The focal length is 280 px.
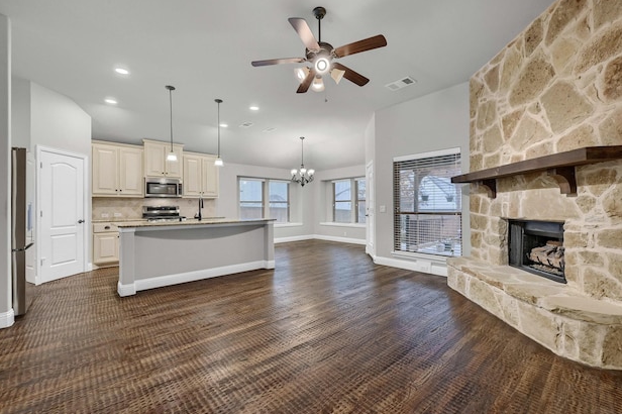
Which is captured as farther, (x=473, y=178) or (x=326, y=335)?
(x=473, y=178)

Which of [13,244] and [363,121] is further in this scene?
[363,121]

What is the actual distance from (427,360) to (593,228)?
1.92 metres

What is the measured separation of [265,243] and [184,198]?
9.52 ft

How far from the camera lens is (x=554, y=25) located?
2.73 m

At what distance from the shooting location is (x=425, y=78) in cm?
404

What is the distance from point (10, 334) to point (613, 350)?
16.6 feet

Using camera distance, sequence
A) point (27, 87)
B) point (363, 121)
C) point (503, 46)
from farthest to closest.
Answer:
point (363, 121) > point (27, 87) > point (503, 46)

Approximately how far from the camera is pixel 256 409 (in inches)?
64.4

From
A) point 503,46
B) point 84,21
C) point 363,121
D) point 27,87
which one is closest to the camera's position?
point 84,21

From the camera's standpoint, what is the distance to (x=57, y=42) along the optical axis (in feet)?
10.1

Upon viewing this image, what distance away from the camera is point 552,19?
9.00 ft

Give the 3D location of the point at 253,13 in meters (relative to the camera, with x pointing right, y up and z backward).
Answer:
(-0.55, 1.87, -2.65)

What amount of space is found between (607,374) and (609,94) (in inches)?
86.9

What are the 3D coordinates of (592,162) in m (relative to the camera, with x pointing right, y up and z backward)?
(2.40, 0.38, -2.37)

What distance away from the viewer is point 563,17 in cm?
265

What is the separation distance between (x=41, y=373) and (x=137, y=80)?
12.1 feet

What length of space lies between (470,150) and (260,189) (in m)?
6.38

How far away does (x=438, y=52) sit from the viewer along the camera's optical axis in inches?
132

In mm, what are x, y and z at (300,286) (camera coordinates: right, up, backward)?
(-157, -1177, -4113)

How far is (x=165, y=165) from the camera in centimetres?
634

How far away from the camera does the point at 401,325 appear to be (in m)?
2.75
